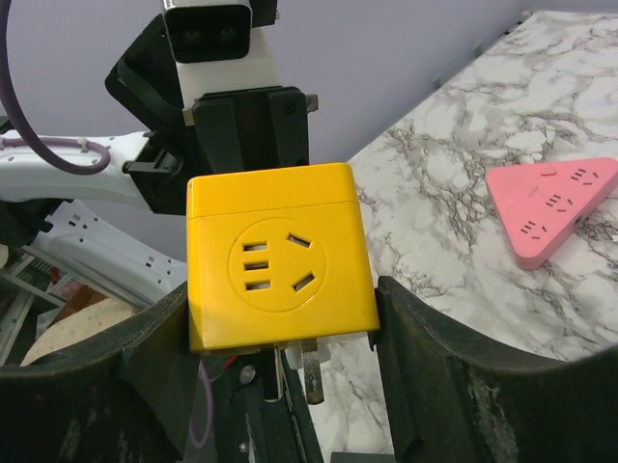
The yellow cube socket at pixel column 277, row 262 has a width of 5.6cm.
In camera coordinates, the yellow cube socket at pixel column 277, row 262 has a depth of 11.8cm.
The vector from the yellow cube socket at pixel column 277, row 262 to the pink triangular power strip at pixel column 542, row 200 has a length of 41.4cm.
